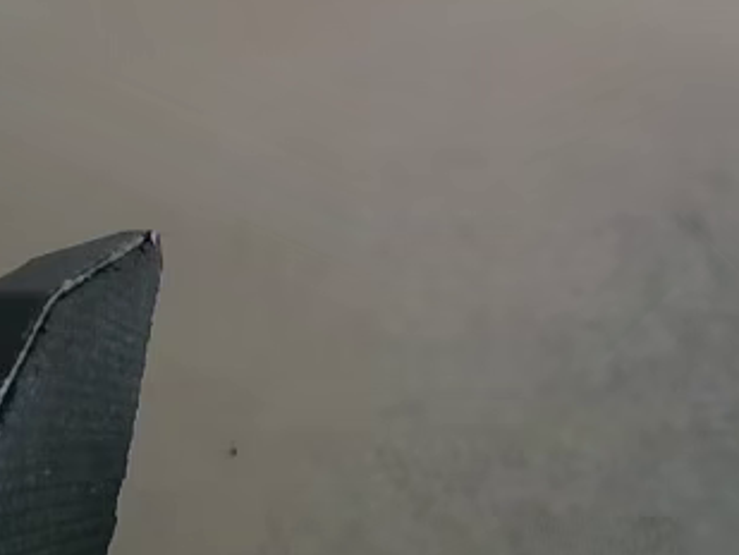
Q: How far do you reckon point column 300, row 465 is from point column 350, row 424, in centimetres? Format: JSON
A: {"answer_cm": 1.6}
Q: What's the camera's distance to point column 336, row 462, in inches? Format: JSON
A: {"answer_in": 8.6}
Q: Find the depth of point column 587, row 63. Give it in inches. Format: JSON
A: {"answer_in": 13.4}
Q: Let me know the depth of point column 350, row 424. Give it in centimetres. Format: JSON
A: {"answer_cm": 22.5}
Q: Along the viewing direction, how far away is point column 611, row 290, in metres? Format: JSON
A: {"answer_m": 0.260}
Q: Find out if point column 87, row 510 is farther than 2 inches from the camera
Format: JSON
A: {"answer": true}
